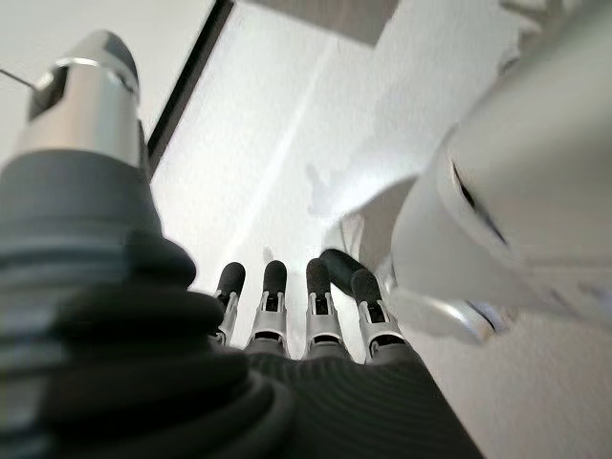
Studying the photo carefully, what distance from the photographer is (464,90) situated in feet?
2.086

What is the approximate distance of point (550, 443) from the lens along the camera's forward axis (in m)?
0.573

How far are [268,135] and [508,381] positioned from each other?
68.1 centimetres

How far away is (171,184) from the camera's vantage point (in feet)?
2.181

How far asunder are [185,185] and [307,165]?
0.271 m

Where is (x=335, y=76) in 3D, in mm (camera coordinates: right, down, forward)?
(108, -294, 655)

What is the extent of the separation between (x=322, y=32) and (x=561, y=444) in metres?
0.942

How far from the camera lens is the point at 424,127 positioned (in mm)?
633

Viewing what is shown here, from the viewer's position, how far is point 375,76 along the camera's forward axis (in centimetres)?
64.8

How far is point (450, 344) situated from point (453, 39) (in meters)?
0.626

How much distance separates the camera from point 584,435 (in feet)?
1.874

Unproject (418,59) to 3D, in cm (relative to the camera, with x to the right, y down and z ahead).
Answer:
(28.0, -32.3, 64.4)

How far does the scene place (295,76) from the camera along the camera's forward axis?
26.10 inches

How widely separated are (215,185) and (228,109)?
6.85 inches

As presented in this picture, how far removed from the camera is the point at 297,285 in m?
0.625

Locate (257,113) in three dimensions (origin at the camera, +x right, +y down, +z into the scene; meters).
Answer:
(-0.061, -0.220, 0.664)

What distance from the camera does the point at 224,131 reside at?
0.667 m
